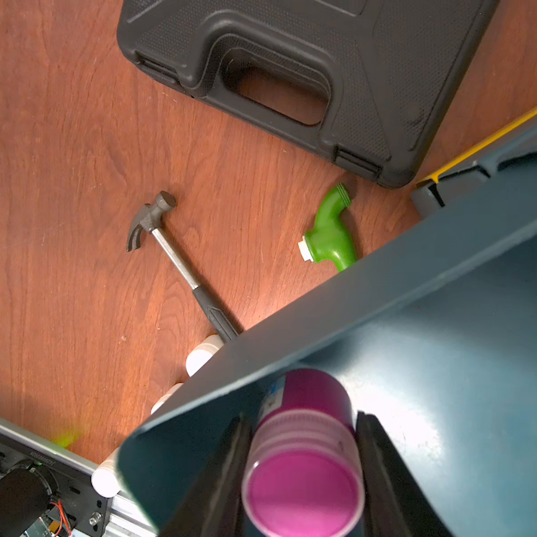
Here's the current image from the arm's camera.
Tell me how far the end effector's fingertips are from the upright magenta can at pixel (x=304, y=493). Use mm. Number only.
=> 27
